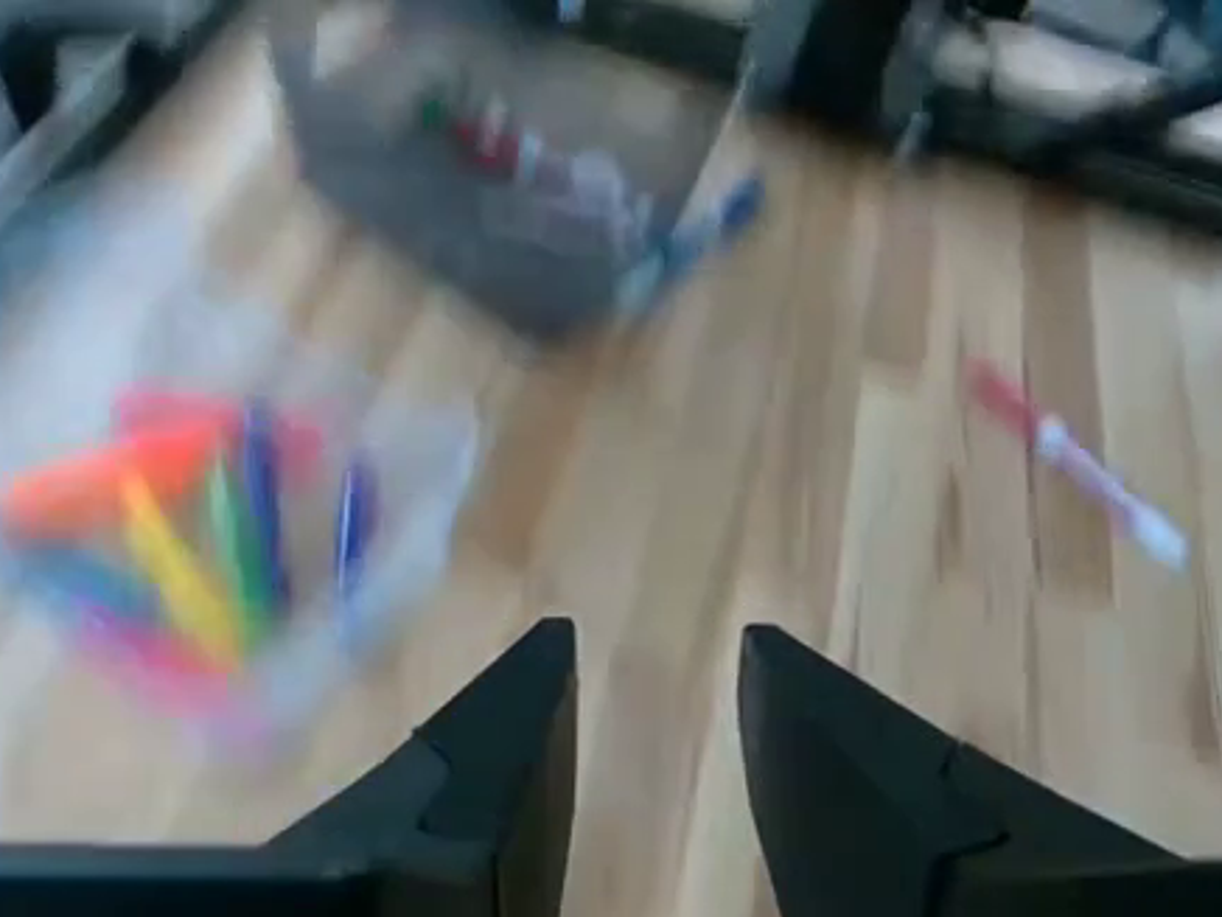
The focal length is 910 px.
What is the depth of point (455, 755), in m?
0.070
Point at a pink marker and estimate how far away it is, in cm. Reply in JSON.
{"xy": [1038, 424], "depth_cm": 47.8}
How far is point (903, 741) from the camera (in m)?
0.075
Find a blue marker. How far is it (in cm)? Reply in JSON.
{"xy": [259, 419], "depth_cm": 41.6}
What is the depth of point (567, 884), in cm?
32.7
